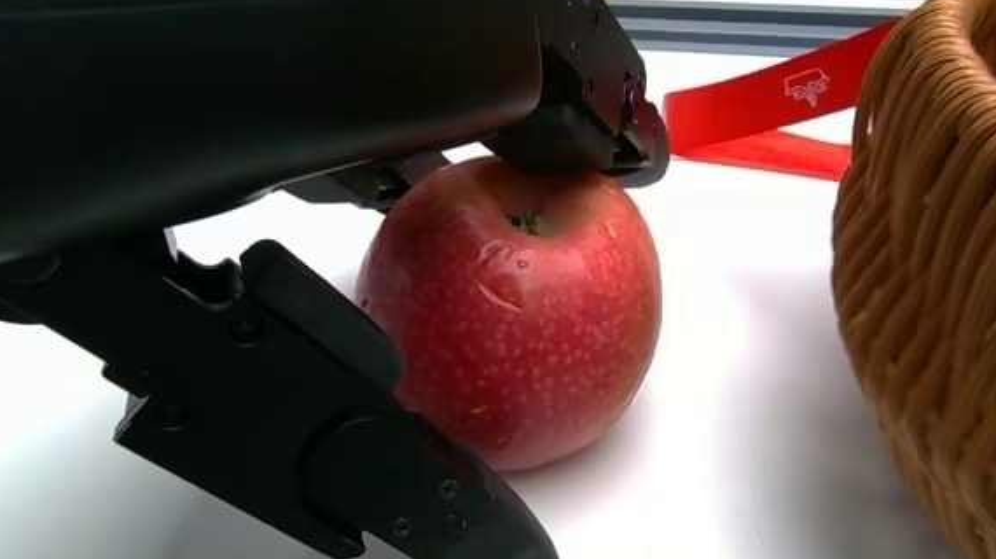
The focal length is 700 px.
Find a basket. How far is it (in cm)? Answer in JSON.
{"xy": [958, 227], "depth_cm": 9.6}
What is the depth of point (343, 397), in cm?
9.2
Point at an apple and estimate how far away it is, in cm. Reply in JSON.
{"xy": [512, 283], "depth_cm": 12.5}
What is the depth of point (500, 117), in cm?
9.0
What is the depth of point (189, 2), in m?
0.06
